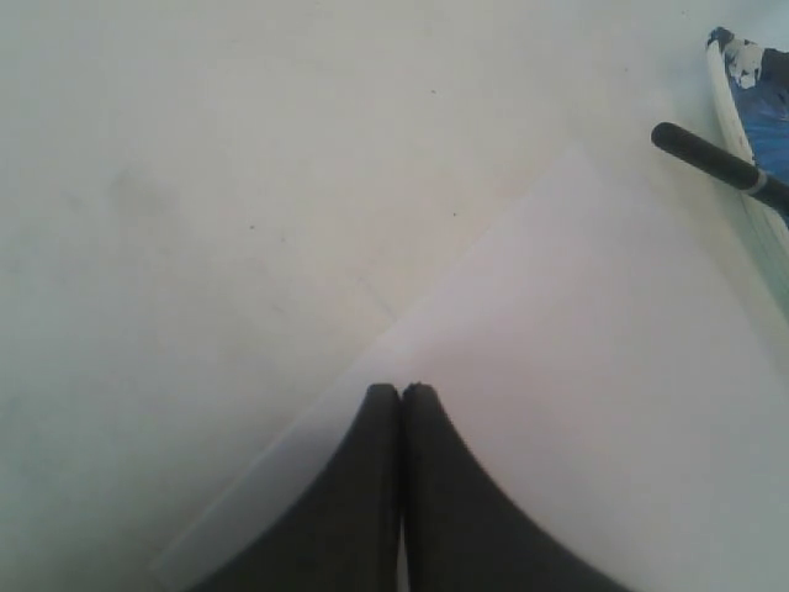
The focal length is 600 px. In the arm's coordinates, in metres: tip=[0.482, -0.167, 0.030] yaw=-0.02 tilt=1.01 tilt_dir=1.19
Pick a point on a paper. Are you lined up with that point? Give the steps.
Paper: pixel (592, 371)
Going straight down, the gripper lands at: (389, 435)
Gap right in the image ~ 0.061 m
Gap up in the image ~ 0.026 m
Image right, in the arm's axes = (cos(yaw), sin(yaw)) = (cos(-0.02), sin(-0.02)) = (1.000, -0.020)
Image up, in the arm's axes = (-sin(yaw), cos(yaw)) = (0.020, 1.000)
Move = gap right * image right + gap up * image up = 0.061 * (1.000, -0.020) + 0.026 * (0.020, 1.000) = (0.062, 0.025) m
New position = tip + move = (0.482, -0.167) + (0.062, 0.025) = (0.544, -0.142) m
Distance to move = sqrt(0.062**2 + 0.025**2) = 0.067 m
Lined up (within 0.02 m)? 0.067 >= 0.02, so no
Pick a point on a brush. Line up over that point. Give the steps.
Brush: pixel (715, 162)
Going straight down, the gripper lands at: (389, 435)
Gap right in the image ~ 0.126 m
Gap up in the image ~ 0.116 m
Image right, in the arm's axes = (cos(yaw), sin(yaw)) = (cos(-0.02), sin(-0.02)) = (1.000, -0.020)
Image up, in the arm's axes = (-sin(yaw), cos(yaw)) = (0.020, 1.000)
Move = gap right * image right + gap up * image up = 0.126 * (1.000, -0.020) + 0.116 * (0.020, 1.000) = (0.128, 0.113) m
New position = tip + move = (0.482, -0.167) + (0.128, 0.113) = (0.610, -0.054) m
Distance to move = sqrt(0.128**2 + 0.113**2) = 0.171 m
Lined up before moving (within 0.02 m)? 0.171 >= 0.02, so no
